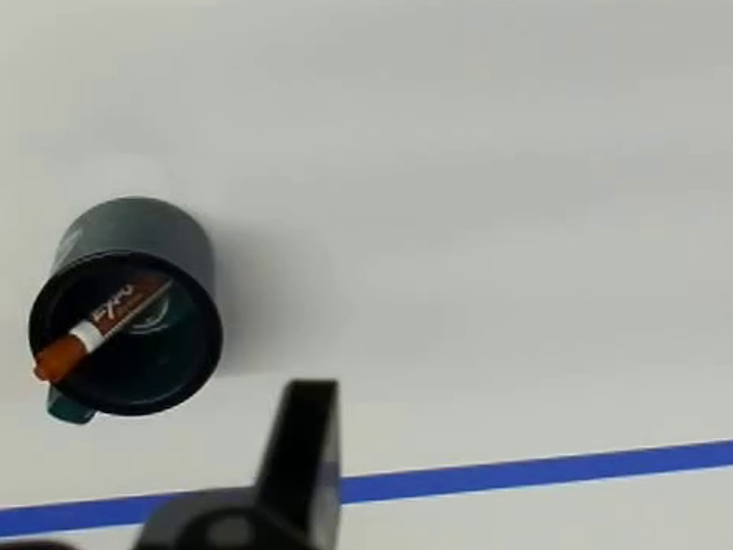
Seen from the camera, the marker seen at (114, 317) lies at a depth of 65.3 centimetres.
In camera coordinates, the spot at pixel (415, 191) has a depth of 72.4 centimetres.
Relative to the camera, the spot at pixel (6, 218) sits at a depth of 70.3 centimetres.
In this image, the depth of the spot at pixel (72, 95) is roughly 67.5 centimetres.
